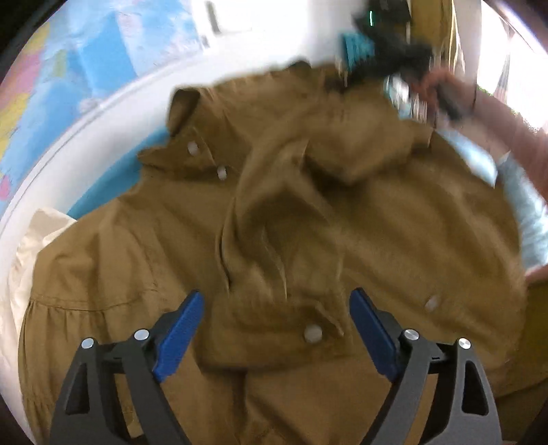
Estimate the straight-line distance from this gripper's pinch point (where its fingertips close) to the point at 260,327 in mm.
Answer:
31

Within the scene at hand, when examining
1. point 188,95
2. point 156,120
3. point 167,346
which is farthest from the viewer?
point 156,120

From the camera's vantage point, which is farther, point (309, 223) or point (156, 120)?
point (156, 120)

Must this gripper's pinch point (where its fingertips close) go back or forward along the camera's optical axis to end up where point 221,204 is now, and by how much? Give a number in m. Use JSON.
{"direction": "forward", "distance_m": 0.070}

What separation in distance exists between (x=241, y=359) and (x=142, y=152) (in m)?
0.29

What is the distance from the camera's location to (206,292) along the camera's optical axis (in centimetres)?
15.5

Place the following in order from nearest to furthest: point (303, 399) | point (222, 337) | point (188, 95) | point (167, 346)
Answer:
point (167, 346) → point (303, 399) → point (222, 337) → point (188, 95)

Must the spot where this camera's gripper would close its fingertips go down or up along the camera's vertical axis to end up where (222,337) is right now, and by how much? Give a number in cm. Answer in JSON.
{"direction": "down", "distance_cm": 3.9}

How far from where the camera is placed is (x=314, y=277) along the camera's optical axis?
149 mm

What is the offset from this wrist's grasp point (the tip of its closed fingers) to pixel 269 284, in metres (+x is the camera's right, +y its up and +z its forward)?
(-0.003, -0.001, 0.016)

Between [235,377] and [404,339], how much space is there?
113 millimetres

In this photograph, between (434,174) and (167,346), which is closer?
(167,346)

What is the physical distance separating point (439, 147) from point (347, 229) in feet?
0.55

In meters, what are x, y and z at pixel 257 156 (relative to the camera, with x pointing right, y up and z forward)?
(-0.015, 0.066, 0.172)

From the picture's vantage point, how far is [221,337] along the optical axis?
13.4cm

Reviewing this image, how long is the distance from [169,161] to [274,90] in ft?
0.56

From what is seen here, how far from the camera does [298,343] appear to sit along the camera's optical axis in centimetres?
12.6

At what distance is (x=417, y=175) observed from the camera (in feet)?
0.58

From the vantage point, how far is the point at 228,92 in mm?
246

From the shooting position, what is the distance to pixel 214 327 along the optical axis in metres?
0.14

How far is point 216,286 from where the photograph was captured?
0.16 meters

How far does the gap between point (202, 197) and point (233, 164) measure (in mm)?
54

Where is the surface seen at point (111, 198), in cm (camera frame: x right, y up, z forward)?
(-26.1, 5.7, 26.0)

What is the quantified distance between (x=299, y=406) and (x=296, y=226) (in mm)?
135

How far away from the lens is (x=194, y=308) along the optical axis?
0.09 metres

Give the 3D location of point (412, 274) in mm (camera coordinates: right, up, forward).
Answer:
(110, -32, 139)

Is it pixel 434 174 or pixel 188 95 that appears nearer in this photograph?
pixel 434 174
